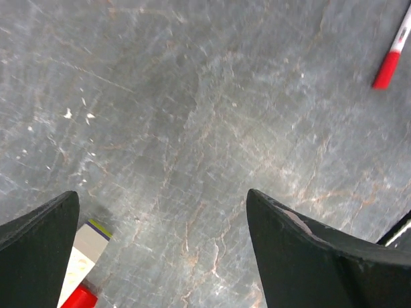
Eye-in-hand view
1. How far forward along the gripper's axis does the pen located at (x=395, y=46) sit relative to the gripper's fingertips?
~8.0 inches
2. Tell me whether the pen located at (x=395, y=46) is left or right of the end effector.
right
